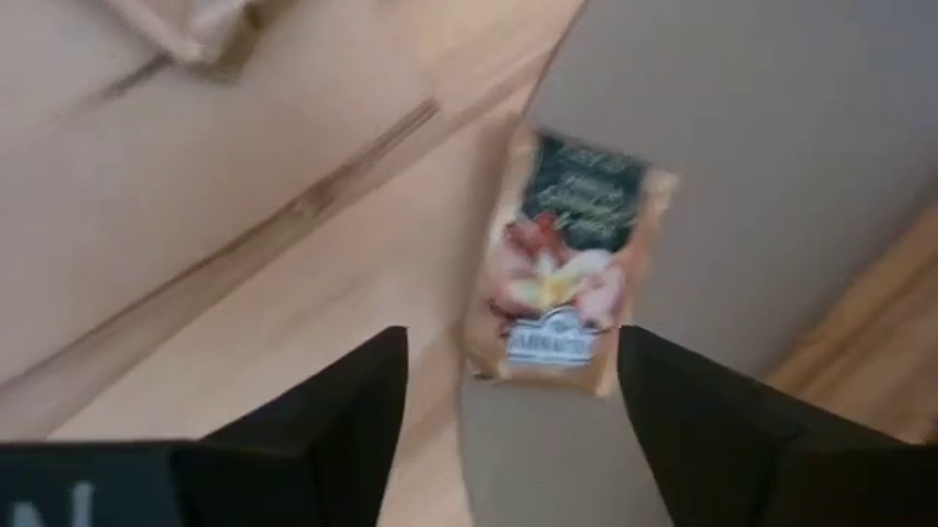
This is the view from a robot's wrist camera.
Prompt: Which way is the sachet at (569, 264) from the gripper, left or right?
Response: right

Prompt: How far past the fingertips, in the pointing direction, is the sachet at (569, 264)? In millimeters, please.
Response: 29 millimeters

